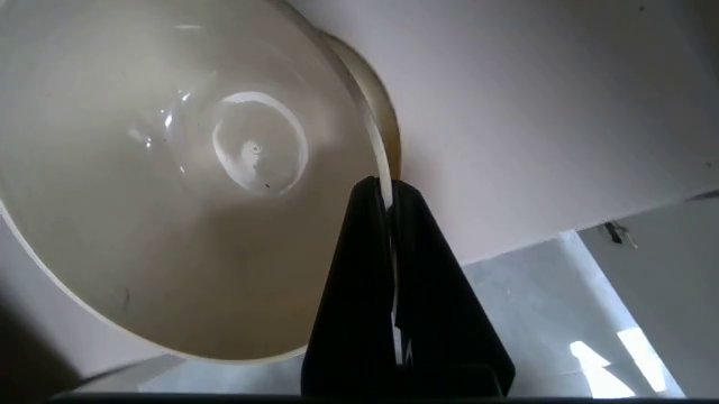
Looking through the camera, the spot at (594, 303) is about 52.0 cm away.
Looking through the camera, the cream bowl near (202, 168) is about 18.5 cm away.
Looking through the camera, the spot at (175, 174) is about 18.1 cm away.
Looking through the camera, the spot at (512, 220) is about 16.6 cm away.
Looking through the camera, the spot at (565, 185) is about 16.0 cm away.
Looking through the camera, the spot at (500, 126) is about 16.8 cm away.
